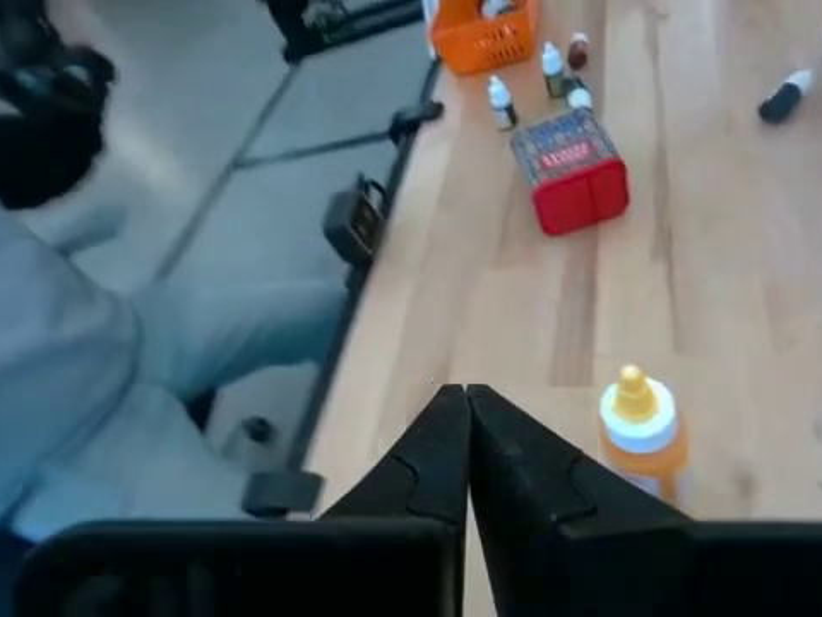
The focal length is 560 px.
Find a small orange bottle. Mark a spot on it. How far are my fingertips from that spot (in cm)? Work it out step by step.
Where the fingertips would meet: pixel (462, 406), depth ≈ 10.9 cm
Small orange bottle: pixel (643, 431), depth ≈ 20.7 cm
Ahead = object depth − fingertip depth = 20.7 − 10.9 = 9.8 cm
Right of the fingertips ≈ 7.7 cm
Down from the fingertips ≈ 2.6 cm
Distance = √(ahead² + right² + down²) = √(9.8² + 7.7² + 2.6²) = 12.7 cm
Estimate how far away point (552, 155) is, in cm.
40.8
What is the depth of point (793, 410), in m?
0.279
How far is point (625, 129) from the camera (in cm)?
45.8
